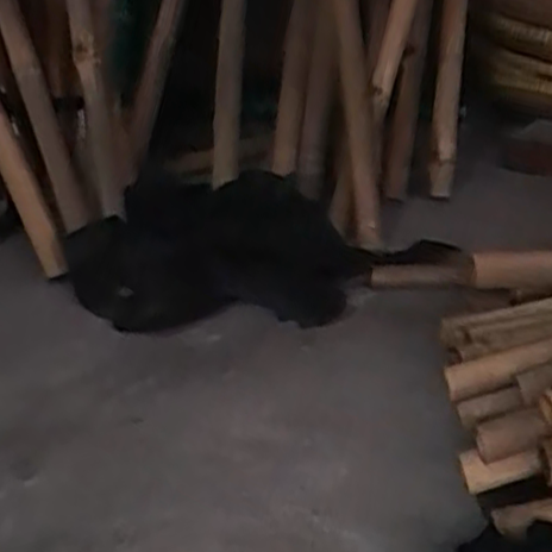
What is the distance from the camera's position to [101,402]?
0.976 meters

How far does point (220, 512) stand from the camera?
761 mm

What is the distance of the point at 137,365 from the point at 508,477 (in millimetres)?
525

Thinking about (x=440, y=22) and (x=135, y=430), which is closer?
(x=135, y=430)

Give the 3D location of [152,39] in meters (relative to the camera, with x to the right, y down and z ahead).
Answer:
(-0.201, -0.384, 1.480)

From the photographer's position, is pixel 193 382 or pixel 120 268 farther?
pixel 120 268

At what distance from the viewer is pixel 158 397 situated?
96.1cm

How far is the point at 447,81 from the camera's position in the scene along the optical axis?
137.1cm

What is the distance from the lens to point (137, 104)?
1.436 meters

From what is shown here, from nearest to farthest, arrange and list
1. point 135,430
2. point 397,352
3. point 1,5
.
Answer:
point 135,430
point 397,352
point 1,5

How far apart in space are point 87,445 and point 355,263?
1.568 ft

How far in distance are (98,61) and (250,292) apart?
39.4 centimetres

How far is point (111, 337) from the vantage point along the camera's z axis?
114.8cm

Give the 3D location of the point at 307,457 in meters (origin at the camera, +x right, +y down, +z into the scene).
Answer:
(0.030, 0.172, 0.814)

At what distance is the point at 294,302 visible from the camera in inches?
43.74

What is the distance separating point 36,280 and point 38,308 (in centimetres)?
6.7

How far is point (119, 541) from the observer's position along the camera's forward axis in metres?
0.736

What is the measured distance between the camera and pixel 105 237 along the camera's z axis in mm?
1213

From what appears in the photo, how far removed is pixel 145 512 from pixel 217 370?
0.246 meters

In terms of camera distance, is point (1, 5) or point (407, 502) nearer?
point (407, 502)

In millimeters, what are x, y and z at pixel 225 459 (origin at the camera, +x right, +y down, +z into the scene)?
(-49, 176, 824)

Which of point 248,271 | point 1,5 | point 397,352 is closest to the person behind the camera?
point 397,352

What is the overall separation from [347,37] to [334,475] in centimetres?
69.1
